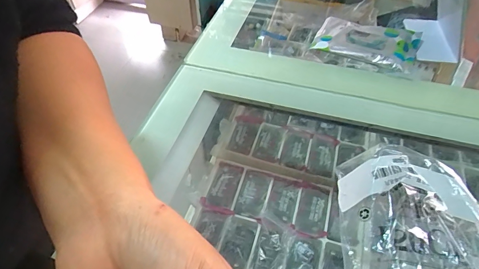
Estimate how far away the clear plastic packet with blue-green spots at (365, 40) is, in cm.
46.8
